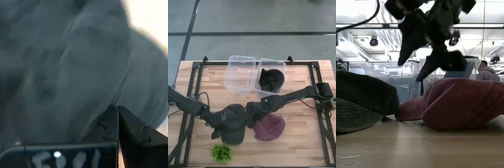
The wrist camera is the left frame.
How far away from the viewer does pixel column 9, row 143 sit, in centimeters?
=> About 13.1 cm.
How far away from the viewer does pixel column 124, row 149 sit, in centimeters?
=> About 7.9 cm.
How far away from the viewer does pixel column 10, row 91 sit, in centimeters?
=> About 14.2 cm.
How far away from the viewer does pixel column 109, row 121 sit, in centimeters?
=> About 7.6 cm.
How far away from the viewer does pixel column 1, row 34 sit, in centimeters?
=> About 15.3 cm.
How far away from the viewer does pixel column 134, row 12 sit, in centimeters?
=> About 22.2 cm.
